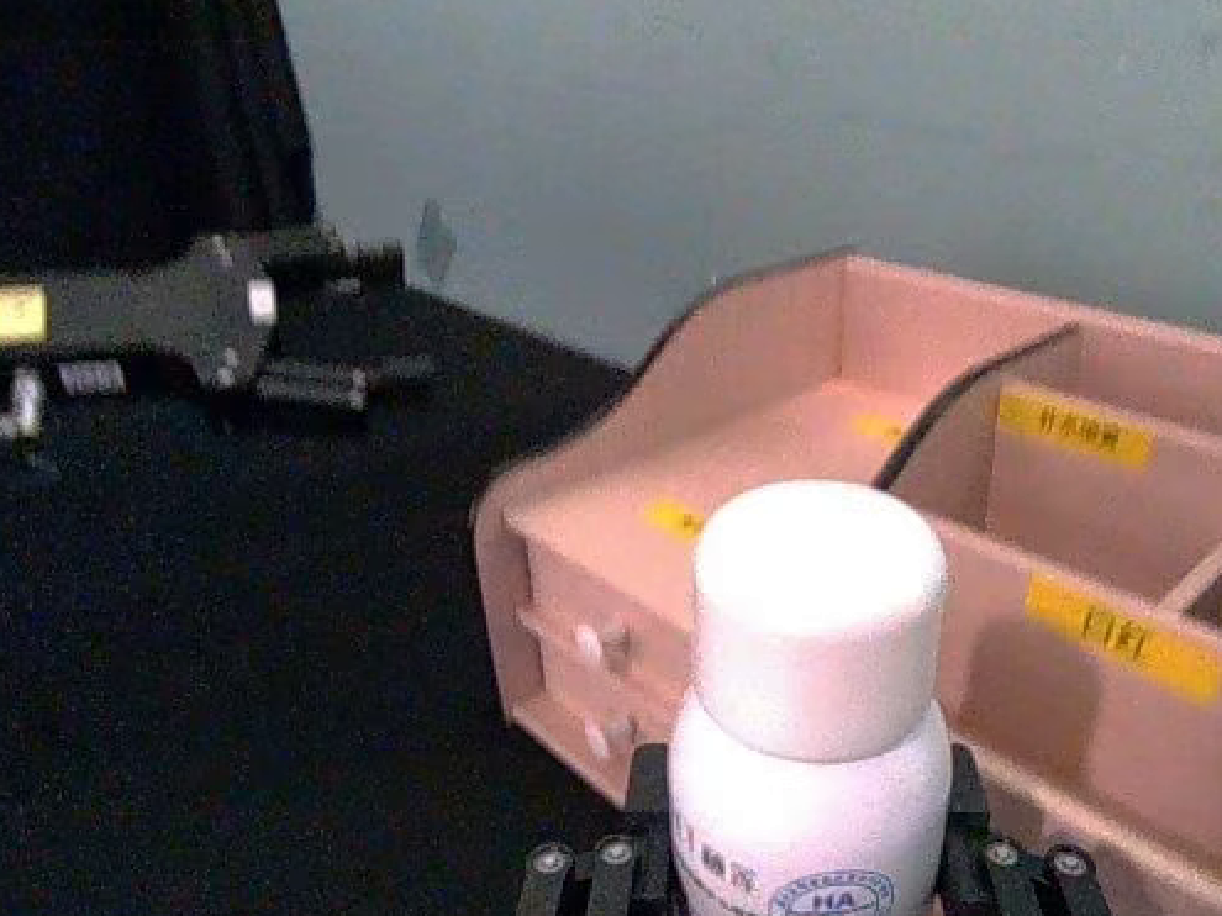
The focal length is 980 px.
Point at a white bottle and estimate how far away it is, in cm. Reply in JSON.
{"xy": [808, 746], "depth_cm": 12.2}
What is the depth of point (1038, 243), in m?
0.437
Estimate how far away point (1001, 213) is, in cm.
44.5
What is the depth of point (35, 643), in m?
0.395
